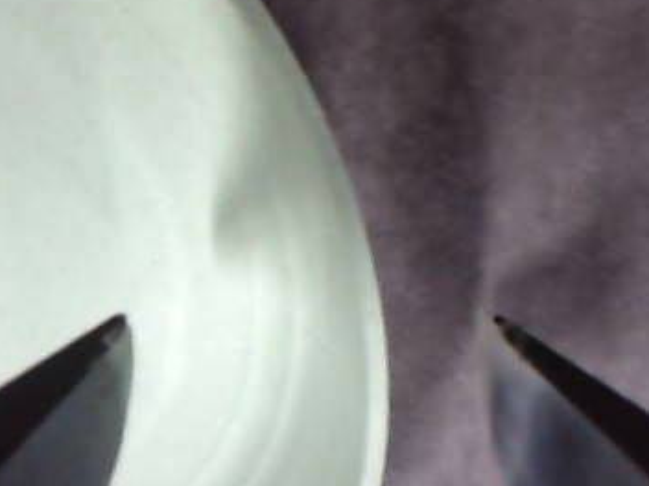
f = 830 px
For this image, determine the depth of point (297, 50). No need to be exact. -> 136 mm
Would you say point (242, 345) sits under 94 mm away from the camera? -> No
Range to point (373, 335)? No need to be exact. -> 123 mm
